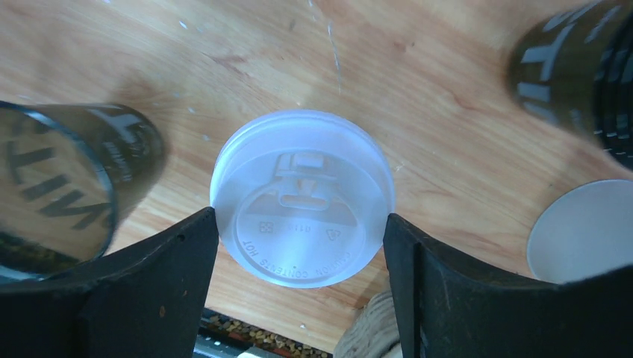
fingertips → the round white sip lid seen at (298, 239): 0.5 in
